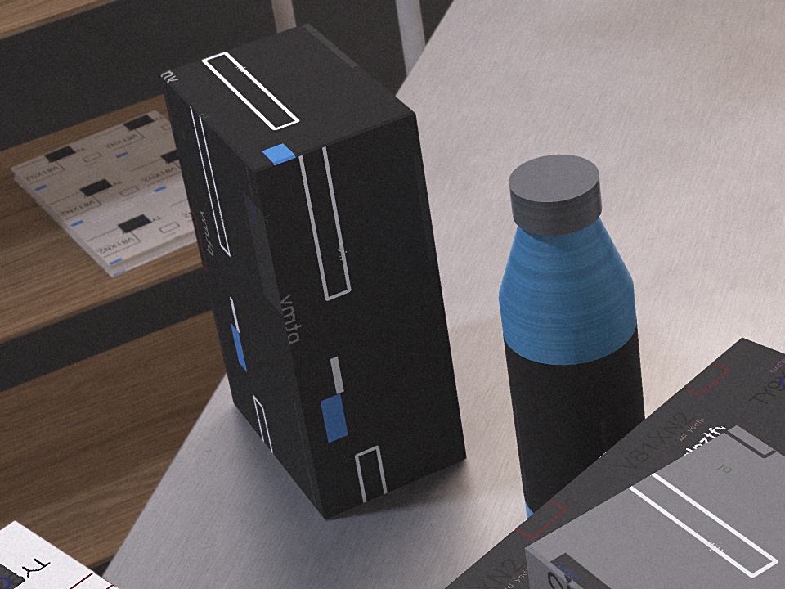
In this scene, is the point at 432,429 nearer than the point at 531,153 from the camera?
Yes

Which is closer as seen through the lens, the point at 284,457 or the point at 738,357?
the point at 738,357

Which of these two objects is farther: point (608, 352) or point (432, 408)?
point (432, 408)

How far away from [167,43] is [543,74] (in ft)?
5.637

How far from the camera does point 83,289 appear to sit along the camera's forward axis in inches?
68.34

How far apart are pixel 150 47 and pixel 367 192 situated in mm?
2035

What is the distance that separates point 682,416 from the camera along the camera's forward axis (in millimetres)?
641

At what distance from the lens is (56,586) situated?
0.510 meters

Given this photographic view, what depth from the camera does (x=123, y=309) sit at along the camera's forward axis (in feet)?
7.183

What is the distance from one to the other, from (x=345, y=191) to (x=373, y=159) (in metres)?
0.015

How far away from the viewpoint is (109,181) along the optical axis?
185.8 centimetres

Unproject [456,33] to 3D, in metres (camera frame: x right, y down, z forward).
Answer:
(0.034, -0.140, 1.096)

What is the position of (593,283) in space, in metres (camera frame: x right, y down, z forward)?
(0.067, -0.004, 0.678)

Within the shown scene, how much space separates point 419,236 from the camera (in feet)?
2.409

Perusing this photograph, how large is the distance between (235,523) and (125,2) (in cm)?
213.2

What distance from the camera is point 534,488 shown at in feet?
2.398

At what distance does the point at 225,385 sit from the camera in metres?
0.858
